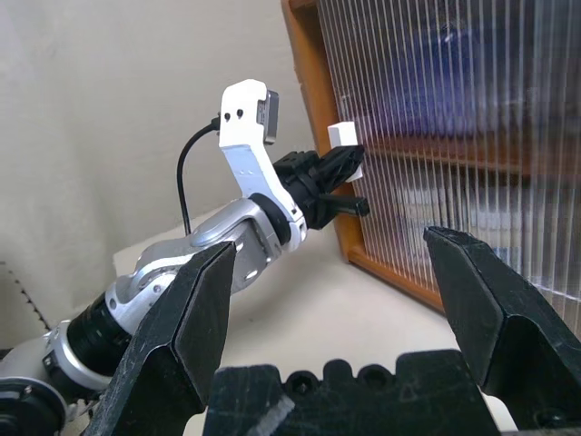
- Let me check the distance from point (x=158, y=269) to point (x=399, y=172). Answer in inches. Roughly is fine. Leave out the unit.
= 8
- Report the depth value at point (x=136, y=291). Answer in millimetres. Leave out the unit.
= 244
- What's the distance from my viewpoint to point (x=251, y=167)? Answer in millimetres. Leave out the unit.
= 249
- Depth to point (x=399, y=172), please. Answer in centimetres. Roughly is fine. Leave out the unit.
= 29
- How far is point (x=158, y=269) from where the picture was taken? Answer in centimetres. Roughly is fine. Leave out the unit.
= 24
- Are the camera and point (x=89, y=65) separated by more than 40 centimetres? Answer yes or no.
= yes
